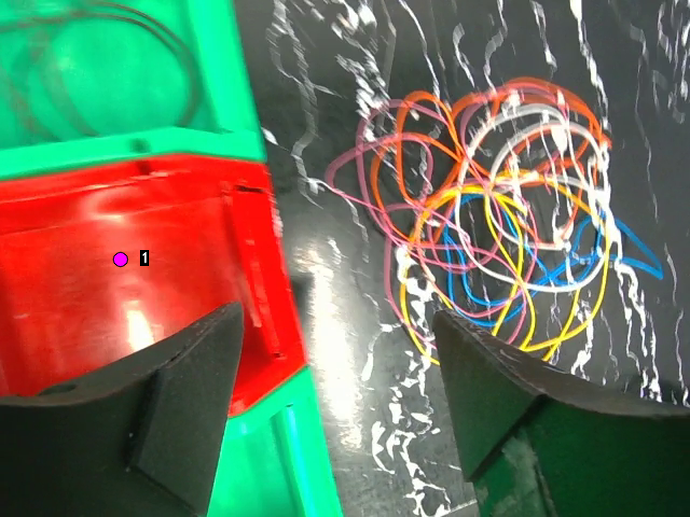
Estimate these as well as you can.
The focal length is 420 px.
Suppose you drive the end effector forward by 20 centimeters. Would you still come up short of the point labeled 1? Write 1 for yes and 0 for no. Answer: 0
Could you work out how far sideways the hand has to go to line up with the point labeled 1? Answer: 13.3 centimeters to the left.
